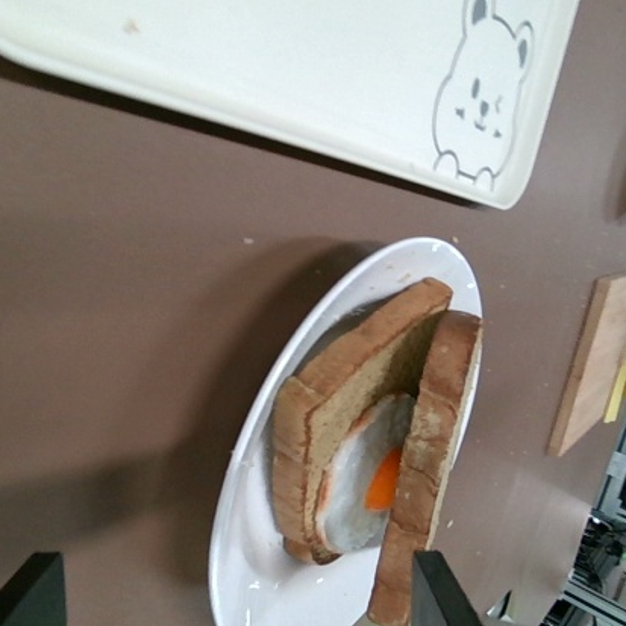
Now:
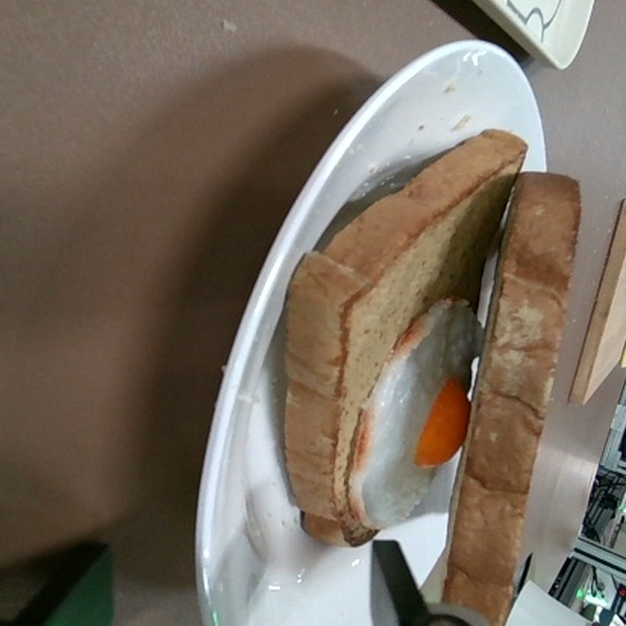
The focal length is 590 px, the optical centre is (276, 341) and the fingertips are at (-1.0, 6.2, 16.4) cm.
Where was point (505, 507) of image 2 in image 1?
[413, 542]
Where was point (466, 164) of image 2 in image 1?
[404, 308]
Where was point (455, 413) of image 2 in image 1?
[392, 474]
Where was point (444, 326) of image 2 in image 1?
[389, 413]
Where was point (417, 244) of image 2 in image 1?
[362, 368]
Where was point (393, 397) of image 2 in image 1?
[347, 463]
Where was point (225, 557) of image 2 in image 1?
[230, 561]
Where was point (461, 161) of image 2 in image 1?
[401, 306]
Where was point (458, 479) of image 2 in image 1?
[390, 521]
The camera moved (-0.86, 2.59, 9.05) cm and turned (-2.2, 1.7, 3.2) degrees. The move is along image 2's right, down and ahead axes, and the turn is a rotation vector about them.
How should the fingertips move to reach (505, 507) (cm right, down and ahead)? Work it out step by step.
Match in image 1: (413, 542)
Lens distortion: small
With the camera's turn undone = (413, 542) rotated by (2.2, -1.7, -3.2) degrees = (403, 509)
Disparity in x = 403 - 505 = -102 px
Pixels from centre = 403 - 276 = 127 px
Depth = (focal length * move right - pixels from centre * move ahead) / disparity = (590 * (-0.86) - 127 * 9.05) / (-102) = (-507.4 - 1149.35) / (-102) = -1656.75 / (-102) = 16.2 cm
Right of the camera = (x - centre x) * depth / focal length = (505 - 276) * 16.2 / 590 = 6.3 cm
Down from the camera = (y - centre y) * depth / focal length = (507 - 341) * 16.2 / 590 = 4.6 cm
From the fingertips = (right, down, depth) - fingertips = (6.3, 4.6, 16.2) - (-1.0, 6.2, 16.4) = (7.3, -1.6, -0.2) cm
Between the fingers? no
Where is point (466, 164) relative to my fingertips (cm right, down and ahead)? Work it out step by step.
Match in image 1: (404, 308)
Lens distortion: small
With the camera's turn undone = (404, 308) rotated by (2.2, -1.7, -3.2) degrees = (383, 279)
Disparity in y = 279 - 164 = 115 px
Pixels from centre = 279 - 341 = -62 px
Depth = (focal length * move down - pixels from centre * move ahead) / disparity = (590 * 2.59 - (-62) * 9.05) / 115 = (1528.1 - (-561.1)) / 115 = 2089.2 / 115 = 18.2 cm
Right of the camera = (x - centre x) * depth / focal length = (466 - 276) * 18.2 / 590 = 5.9 cm
Down from the camera = (y - centre y) * depth / focal length = (164 - 341) * 18.2 / 590 = -5.5 cm
From the fingertips = (right, down, depth) - fingertips = (5.9, -5.5, 18.2) - (-1.0, 6.2, 16.4) = (6.9, -11.7, 1.8) cm
Between the fingers? no
